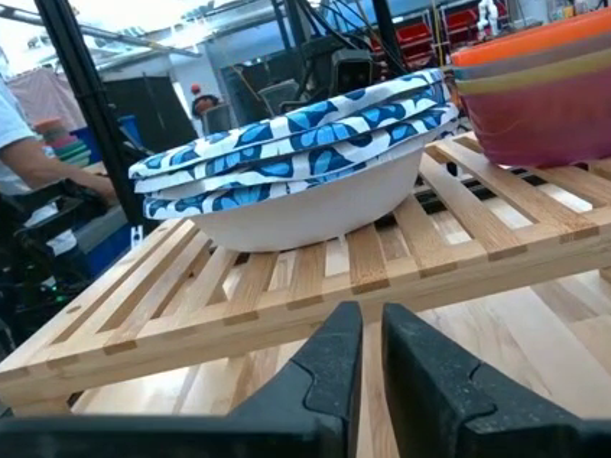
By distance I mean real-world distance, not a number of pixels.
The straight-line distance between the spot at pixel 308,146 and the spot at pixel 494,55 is 11.1 centimetres.
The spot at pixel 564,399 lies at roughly 30.4 centimetres from the camera.
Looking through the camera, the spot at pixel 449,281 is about 18.6 centimetres away.
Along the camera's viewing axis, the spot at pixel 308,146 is 20.4 centimetres out.
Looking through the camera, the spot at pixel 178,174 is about 23.4 centimetres away.
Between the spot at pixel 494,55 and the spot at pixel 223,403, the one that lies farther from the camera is the spot at pixel 223,403.
